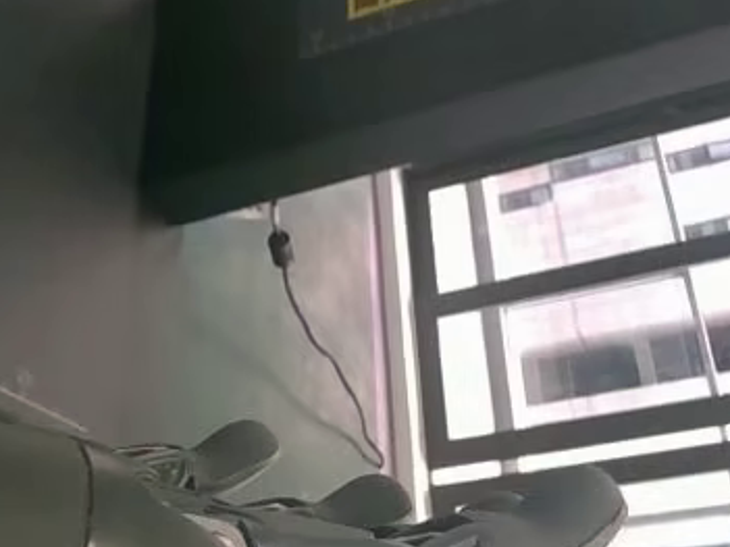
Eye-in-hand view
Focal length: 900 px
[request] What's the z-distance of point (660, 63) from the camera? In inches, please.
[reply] The camera is 15.7 in from point (660, 63).
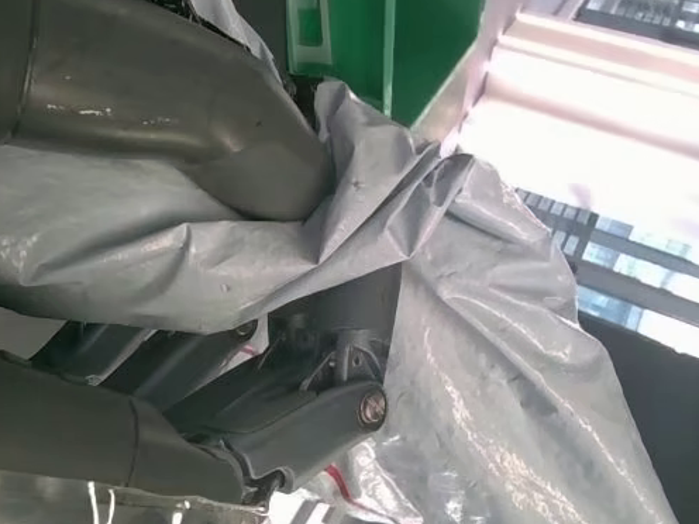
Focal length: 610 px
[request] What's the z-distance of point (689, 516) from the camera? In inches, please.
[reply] The camera is 11.8 in from point (689, 516).
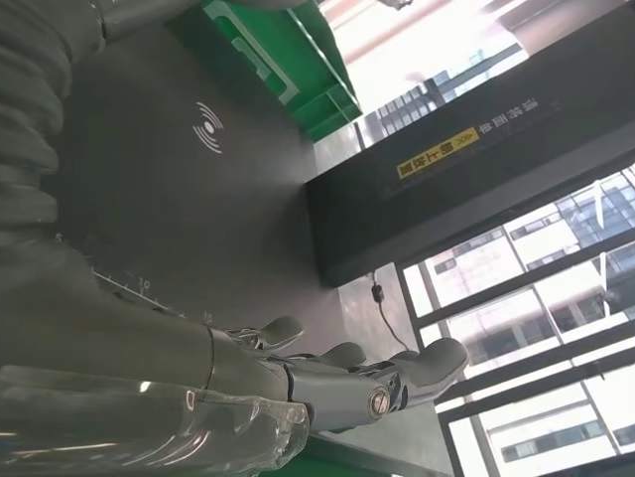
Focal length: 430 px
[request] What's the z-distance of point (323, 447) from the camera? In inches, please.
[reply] The camera is 16.2 in from point (323, 447).
